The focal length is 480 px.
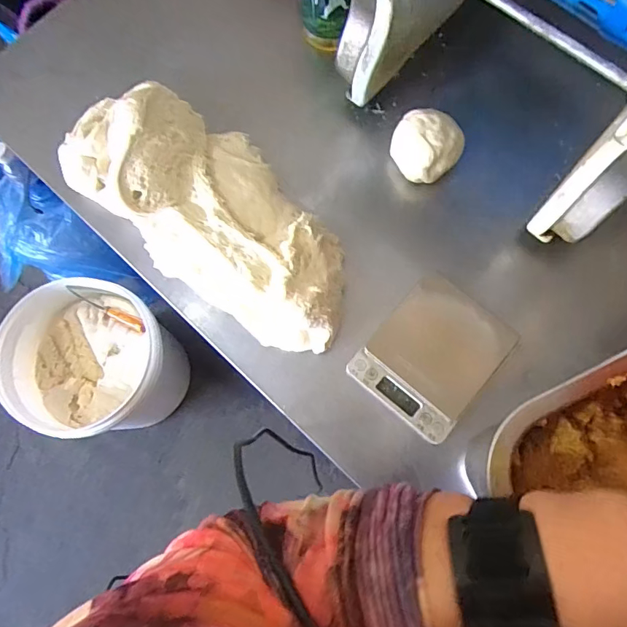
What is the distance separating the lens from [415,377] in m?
0.430

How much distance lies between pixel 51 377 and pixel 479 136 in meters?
0.952

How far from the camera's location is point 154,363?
936 millimetres

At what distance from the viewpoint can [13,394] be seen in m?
0.940

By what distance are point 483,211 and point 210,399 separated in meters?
0.952

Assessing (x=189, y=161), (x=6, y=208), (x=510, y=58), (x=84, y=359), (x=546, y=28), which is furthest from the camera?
(x=84, y=359)

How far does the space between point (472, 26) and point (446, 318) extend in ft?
1.124

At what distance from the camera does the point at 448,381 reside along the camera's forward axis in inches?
16.82

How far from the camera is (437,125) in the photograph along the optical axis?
456mm

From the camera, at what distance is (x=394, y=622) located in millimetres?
190

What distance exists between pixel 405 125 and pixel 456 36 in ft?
0.516

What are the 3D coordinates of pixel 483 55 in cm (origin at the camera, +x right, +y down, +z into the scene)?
(18.5, -28.0, 52.5)

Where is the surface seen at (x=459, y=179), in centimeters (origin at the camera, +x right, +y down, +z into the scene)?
(14.7, -13.4, 48.4)

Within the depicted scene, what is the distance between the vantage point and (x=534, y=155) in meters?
0.485

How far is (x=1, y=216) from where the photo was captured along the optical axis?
37.67 inches

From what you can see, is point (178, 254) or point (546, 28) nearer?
point (546, 28)

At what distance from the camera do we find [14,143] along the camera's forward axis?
543 millimetres

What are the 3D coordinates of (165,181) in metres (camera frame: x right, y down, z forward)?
(-0.136, -0.121, 0.442)

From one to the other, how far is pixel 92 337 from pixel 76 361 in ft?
0.293

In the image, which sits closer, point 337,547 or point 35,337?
point 337,547

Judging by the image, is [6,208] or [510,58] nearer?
[510,58]

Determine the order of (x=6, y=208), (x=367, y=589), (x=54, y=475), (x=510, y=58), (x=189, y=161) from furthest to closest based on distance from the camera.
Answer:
(x=54, y=475) → (x=6, y=208) → (x=510, y=58) → (x=189, y=161) → (x=367, y=589)

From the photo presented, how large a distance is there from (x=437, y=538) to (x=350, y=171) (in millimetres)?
374
